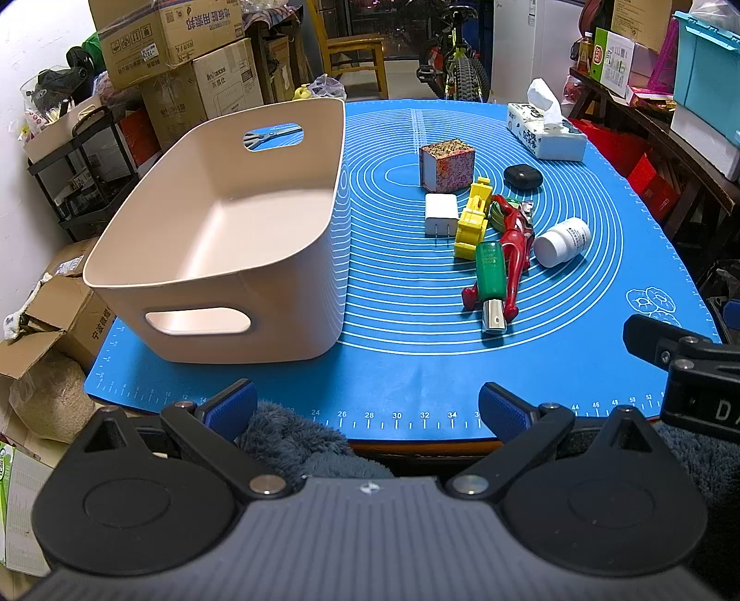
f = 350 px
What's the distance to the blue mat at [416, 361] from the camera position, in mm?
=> Its depth is about 262 mm.
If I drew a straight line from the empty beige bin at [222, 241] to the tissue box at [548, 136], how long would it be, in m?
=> I'd say 0.473 m.
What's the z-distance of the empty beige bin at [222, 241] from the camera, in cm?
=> 37.6 cm from the camera.
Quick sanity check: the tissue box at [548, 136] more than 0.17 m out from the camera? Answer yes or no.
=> Yes
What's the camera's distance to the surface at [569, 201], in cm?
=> 38.2 cm.
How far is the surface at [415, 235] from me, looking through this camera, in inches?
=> Close to 14.0 in.
